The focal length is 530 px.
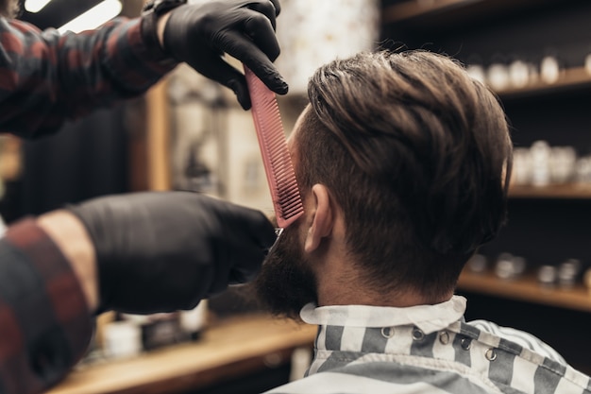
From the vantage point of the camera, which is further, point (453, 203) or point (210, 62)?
point (210, 62)

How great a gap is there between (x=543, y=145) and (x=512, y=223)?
67 centimetres

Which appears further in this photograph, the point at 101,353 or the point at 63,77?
the point at 101,353

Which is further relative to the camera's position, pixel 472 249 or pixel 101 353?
pixel 101 353

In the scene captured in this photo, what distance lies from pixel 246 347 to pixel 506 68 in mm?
2263

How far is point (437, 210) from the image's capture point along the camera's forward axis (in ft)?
3.14

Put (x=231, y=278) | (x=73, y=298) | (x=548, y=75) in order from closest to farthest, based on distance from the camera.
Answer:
(x=73, y=298)
(x=231, y=278)
(x=548, y=75)

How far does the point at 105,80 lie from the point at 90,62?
0.06 meters

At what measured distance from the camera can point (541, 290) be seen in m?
3.00

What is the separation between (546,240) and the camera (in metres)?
3.33

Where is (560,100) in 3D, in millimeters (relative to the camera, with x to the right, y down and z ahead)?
(1601, -582, 3232)

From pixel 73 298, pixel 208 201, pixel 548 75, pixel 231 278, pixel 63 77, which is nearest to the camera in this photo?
pixel 73 298

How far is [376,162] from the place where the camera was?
3.12 ft

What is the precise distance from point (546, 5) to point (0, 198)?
10.4 ft

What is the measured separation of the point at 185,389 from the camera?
254 cm

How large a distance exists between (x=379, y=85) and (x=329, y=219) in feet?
0.89

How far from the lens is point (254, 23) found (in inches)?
43.7

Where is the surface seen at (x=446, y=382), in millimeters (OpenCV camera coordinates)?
(264, 324, 937)

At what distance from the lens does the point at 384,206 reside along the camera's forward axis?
3.22 ft

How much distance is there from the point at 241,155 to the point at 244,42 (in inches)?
88.9

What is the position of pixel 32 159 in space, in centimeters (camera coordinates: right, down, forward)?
(-120, -17, 243)

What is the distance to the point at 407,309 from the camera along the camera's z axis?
0.99 metres

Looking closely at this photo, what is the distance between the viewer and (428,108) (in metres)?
0.93
